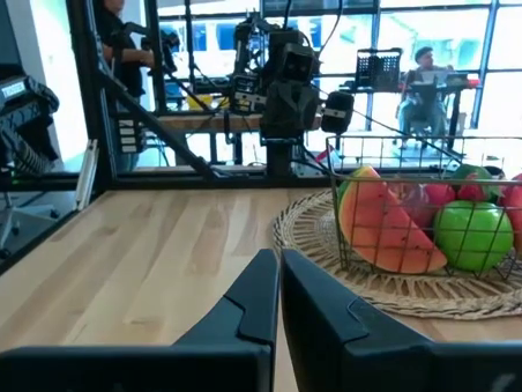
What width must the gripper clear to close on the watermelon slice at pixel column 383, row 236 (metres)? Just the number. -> 0.066
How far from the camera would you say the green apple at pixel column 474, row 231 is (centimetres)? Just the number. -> 38.4
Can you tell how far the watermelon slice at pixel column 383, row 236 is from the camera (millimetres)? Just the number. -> 404
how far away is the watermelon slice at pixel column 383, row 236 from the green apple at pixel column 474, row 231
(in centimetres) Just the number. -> 8.8
